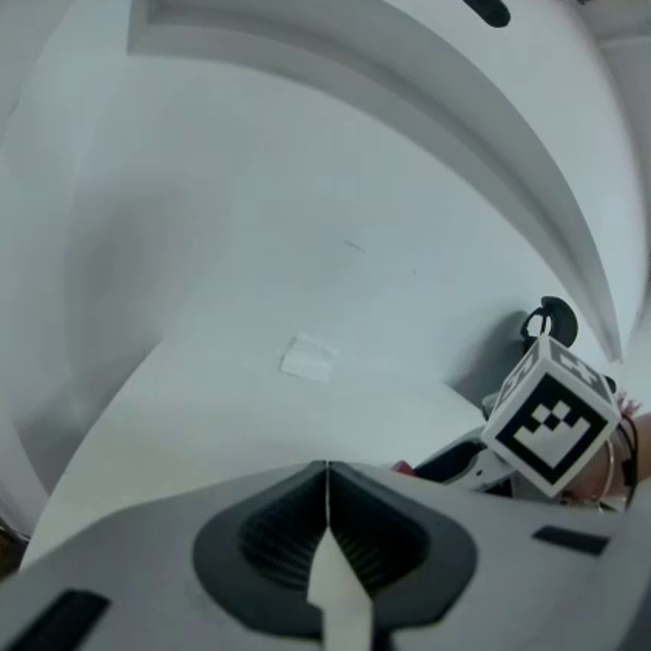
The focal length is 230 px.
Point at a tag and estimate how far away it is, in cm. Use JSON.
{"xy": [306, 360], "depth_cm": 52.0}
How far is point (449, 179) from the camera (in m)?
0.46
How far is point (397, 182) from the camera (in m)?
0.43
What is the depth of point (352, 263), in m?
0.47
